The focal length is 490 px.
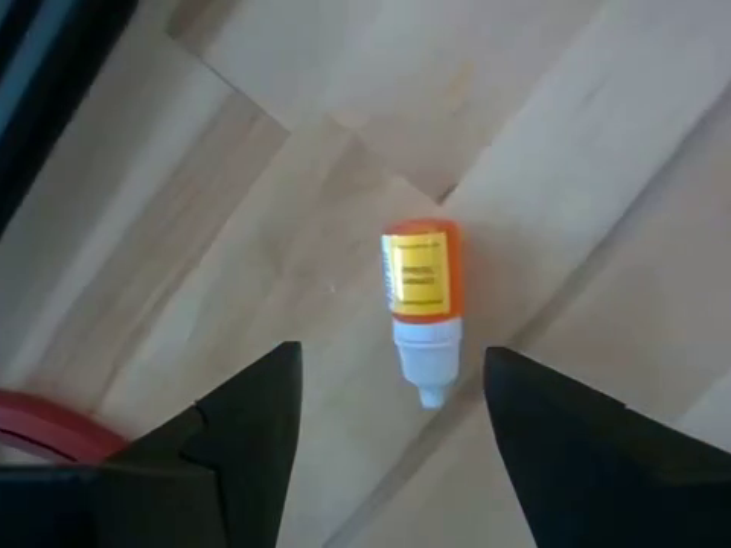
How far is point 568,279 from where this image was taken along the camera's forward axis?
0.130 meters

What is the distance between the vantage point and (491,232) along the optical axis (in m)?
0.130

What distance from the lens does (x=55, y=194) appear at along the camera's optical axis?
0.137 meters

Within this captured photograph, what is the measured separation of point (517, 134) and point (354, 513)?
117mm

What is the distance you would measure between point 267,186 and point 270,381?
0.064 metres

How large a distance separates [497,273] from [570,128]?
0.131 ft

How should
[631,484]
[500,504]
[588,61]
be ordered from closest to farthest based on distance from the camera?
[631,484]
[588,61]
[500,504]

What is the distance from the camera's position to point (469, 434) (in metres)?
0.140

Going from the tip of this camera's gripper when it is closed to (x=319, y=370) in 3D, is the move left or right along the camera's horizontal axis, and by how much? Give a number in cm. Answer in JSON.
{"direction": "left", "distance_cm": 2.0}

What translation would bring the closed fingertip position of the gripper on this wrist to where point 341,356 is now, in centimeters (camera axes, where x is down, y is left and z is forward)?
(0.3, 1.3, 2.9)

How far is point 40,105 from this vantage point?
0.123 metres

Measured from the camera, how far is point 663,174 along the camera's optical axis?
4.88 inches

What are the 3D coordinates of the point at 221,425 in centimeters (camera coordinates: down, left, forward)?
(2.1, 2.0, 6.8)

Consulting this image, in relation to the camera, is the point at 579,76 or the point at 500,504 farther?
the point at 500,504

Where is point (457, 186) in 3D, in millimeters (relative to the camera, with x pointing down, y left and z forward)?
(-23, -24, 128)

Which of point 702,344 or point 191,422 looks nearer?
point 191,422

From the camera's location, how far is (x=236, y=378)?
8.6cm

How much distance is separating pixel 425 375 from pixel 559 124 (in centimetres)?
7.2

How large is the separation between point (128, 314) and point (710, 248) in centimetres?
15.8

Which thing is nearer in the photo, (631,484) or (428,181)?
(631,484)

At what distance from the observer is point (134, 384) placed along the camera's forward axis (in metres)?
0.145

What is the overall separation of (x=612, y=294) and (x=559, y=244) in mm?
19

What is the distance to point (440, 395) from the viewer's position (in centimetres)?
13.5

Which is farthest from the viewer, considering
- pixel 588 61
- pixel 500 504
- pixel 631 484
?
pixel 500 504

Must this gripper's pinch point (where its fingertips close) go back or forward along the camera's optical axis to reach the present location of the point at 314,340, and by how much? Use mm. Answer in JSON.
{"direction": "forward", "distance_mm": 29}

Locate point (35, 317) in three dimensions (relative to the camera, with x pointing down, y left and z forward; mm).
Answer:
(13, 99, 144)

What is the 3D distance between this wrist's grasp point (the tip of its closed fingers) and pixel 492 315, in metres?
0.037
